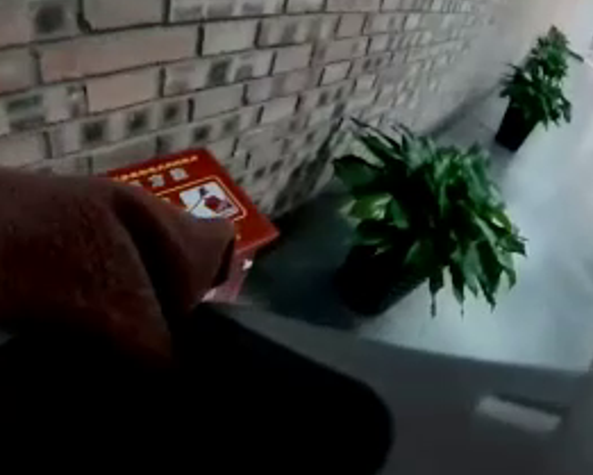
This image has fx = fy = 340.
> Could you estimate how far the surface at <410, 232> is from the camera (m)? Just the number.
0.867
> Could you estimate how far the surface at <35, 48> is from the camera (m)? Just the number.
0.261
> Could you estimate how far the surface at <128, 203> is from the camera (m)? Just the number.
0.087
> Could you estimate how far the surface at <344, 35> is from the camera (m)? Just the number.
0.731
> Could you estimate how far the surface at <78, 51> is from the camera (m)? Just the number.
0.305
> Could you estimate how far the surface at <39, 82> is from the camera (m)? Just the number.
0.294
